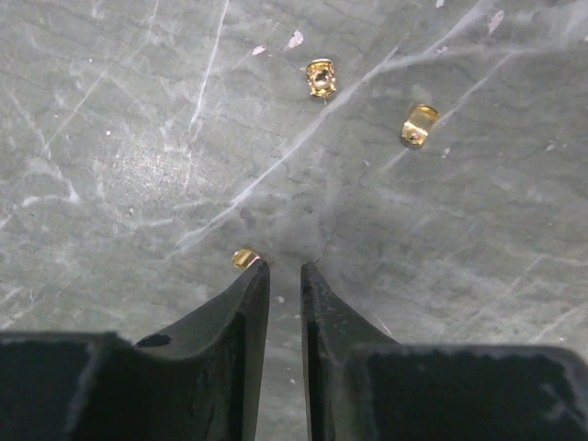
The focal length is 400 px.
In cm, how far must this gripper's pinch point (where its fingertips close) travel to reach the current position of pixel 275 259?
1.6

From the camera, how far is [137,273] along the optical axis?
0.558 ft

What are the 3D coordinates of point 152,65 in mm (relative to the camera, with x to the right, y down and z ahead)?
(-50, -55, 141)

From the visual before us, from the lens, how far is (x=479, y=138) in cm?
14.4

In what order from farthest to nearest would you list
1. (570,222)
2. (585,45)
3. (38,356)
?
1. (570,222)
2. (585,45)
3. (38,356)

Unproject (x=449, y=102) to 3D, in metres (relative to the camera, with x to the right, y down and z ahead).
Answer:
(0.056, -0.042, 0.141)

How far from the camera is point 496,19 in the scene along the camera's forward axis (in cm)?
13.1

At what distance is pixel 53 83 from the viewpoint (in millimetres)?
145

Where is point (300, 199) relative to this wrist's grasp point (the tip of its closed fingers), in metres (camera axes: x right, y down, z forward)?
(0.006, -0.026, 0.006)

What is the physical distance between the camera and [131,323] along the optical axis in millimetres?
179

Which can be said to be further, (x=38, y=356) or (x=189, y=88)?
(x=189, y=88)

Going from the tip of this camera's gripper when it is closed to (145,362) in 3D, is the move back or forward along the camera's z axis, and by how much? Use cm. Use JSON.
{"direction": "back", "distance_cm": 10.9}

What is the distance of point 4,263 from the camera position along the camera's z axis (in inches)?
6.76

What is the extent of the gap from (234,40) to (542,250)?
0.144 metres

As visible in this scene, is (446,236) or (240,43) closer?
(240,43)

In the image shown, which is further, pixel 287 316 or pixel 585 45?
pixel 287 316

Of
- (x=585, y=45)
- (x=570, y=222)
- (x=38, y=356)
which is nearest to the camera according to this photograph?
(x=38, y=356)

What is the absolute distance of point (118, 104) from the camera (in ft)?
0.481

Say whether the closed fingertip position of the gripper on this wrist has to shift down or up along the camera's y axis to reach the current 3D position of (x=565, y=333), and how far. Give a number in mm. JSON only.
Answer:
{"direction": "down", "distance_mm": 31}

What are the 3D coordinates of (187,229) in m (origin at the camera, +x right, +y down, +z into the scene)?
(-0.043, 0.004, 0.162)

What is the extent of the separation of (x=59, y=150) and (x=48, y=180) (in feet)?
0.046

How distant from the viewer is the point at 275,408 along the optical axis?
19.2cm

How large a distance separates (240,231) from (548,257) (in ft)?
0.415

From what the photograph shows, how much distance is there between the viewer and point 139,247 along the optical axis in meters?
0.166

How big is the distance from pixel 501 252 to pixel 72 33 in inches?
7.13

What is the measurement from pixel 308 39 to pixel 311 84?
15 millimetres

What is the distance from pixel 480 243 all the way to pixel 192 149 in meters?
0.119
